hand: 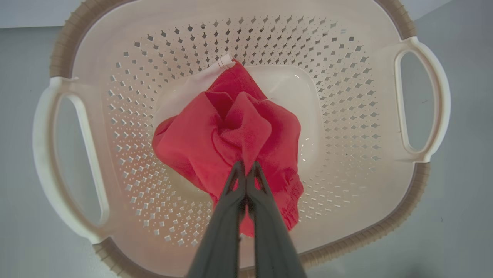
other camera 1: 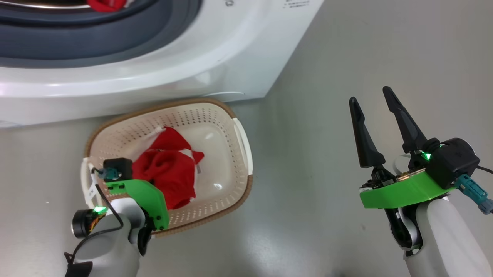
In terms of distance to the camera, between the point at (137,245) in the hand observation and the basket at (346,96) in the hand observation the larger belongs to the basket at (346,96) in the hand observation.
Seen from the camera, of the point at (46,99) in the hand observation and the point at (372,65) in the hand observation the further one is the point at (372,65) in the hand observation.
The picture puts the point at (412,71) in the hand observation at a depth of 34.7 centimeters.
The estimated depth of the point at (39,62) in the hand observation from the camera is 23.6 centimeters.
